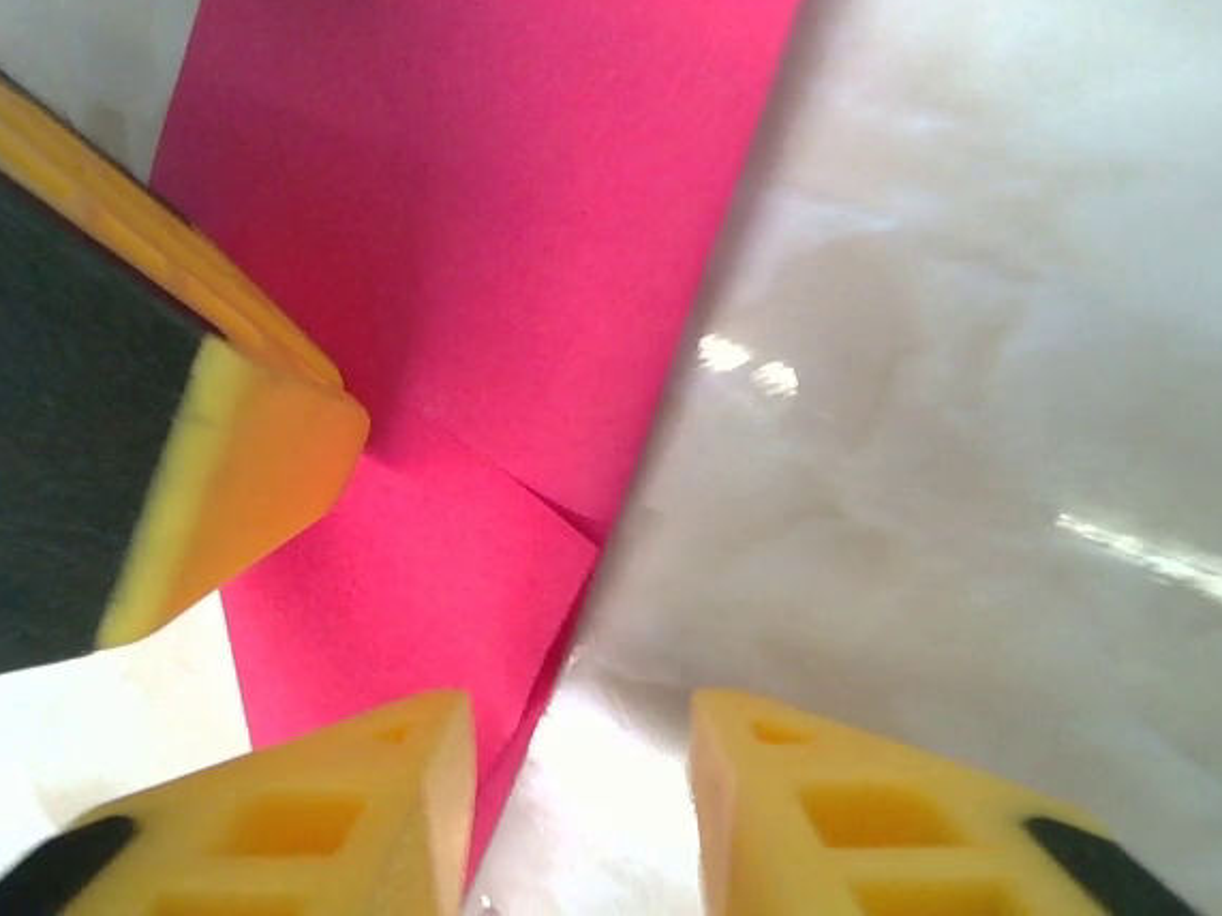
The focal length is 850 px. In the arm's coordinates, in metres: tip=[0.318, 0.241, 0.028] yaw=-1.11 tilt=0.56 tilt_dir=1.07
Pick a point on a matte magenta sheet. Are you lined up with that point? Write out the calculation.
Matte magenta sheet: at (465, 112)
Going straight down, the gripper lands at: (636, 672)
Offset right in the image ≈ -0.024 m
Offset up in the image ≈ 0.078 m
Image right, in the arm's axes = (cos(yaw), sin(yaw)) = (cos(-1.11), sin(-1.11)) = (0.445, -0.896)
Image up, in the arm's axes = (-sin(yaw), cos(yaw)) = (0.896, 0.445)
Move = offset right × image right + offset up × image up = -0.024 × (0.445, -0.896) + 0.078 × (0.896, 0.445) = (0.059, 0.056) m
New position = tip + move = (0.318, 0.241) + (0.059, 0.056) = (0.377, 0.297) m
Length of the move = √(0.059² + 0.056²) = 0.081 m
Lined up (within 0.02 m)? 0.081 ≥ 0.02, so no
